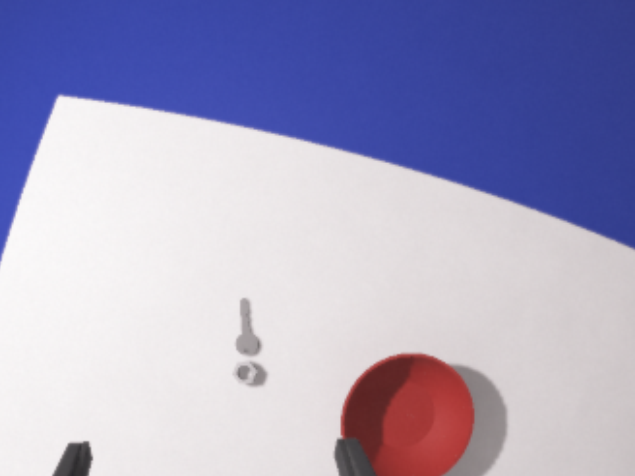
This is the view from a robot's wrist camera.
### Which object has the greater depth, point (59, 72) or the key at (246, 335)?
point (59, 72)

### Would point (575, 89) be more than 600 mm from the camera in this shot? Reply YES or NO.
YES.

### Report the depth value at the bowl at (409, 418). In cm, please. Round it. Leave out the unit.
41

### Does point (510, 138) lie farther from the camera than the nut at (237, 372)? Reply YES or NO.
YES.

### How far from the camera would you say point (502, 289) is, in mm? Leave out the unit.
438

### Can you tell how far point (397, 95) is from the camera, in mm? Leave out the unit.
1322

